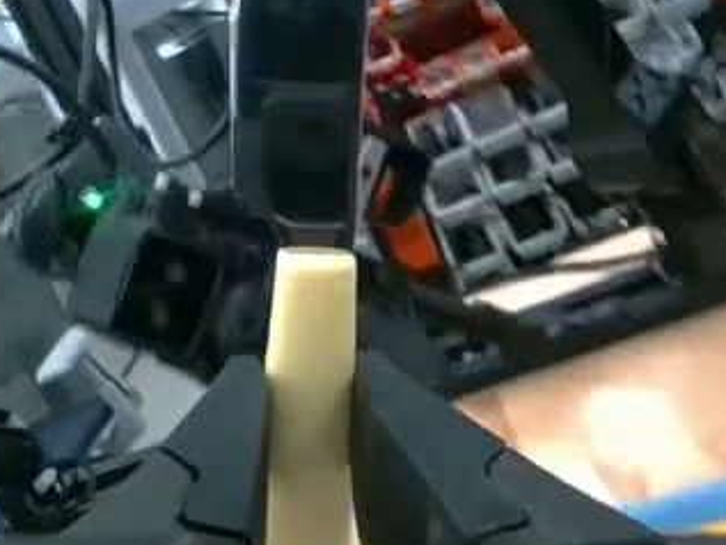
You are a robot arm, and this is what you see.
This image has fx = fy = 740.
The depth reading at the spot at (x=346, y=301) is 97 millimeters.
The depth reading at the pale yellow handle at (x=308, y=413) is 96 millimeters.
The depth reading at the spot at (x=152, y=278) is 276 millimeters.
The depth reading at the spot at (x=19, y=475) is 625 millimeters.
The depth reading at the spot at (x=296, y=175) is 94 millimeters.
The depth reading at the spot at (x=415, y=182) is 314 millimeters.
